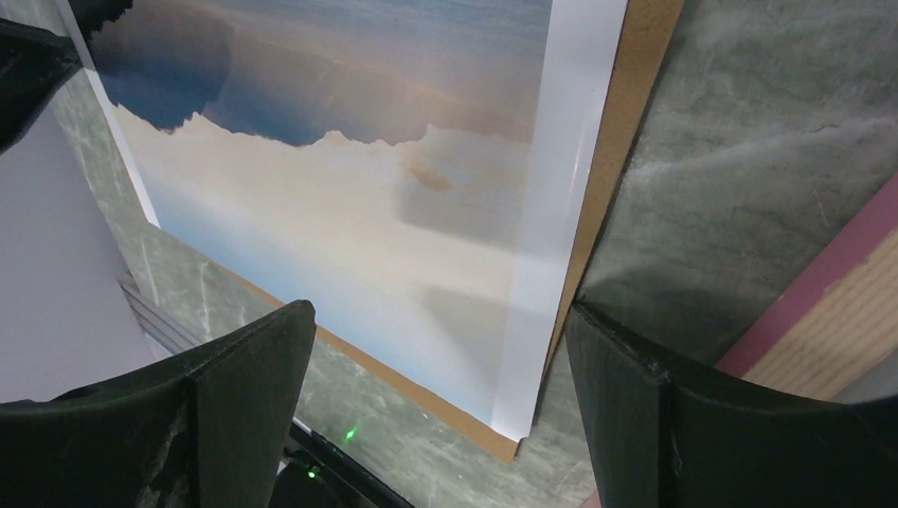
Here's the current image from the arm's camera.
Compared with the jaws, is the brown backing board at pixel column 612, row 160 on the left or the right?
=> Right
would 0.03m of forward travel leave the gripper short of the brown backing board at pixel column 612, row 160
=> No
